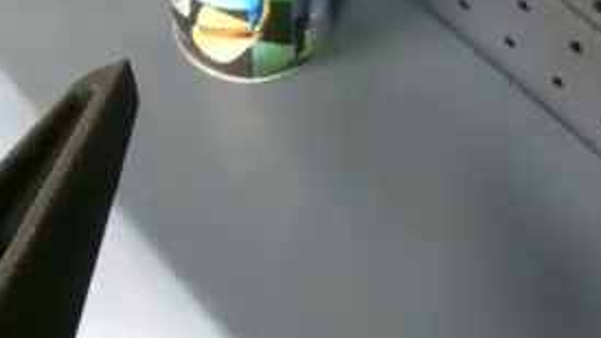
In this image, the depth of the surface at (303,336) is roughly 27.8 centimeters.
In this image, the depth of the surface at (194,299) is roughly 28.4 centimeters.
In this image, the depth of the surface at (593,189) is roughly 29.7 centimeters.
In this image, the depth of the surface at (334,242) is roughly 29.5 centimeters.
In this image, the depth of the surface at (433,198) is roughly 30.2 centimeters.
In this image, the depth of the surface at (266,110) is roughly 31.7 centimeters.
